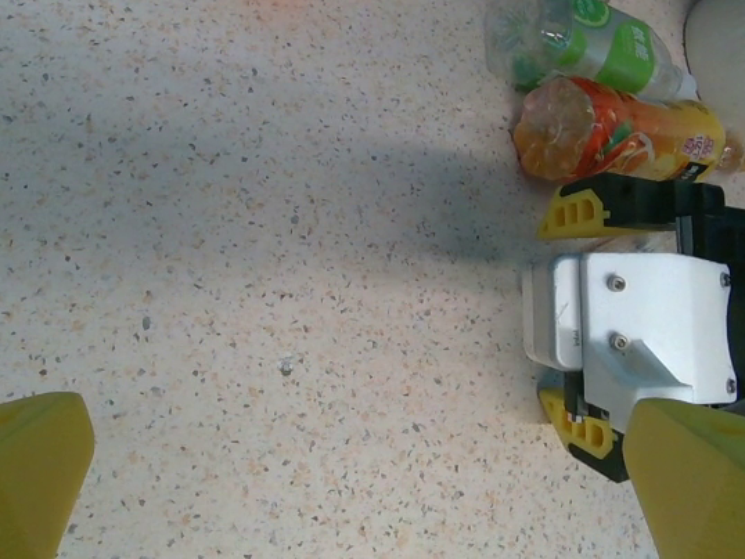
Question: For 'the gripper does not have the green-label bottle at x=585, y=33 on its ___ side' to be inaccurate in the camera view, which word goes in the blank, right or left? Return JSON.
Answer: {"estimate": "right"}

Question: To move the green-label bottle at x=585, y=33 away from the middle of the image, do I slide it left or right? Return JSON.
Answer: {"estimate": "right"}

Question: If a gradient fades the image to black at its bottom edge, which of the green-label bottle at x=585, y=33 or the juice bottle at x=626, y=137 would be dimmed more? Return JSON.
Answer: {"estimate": "the juice bottle"}

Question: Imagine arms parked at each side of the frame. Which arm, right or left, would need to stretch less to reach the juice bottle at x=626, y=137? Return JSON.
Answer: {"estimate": "right"}

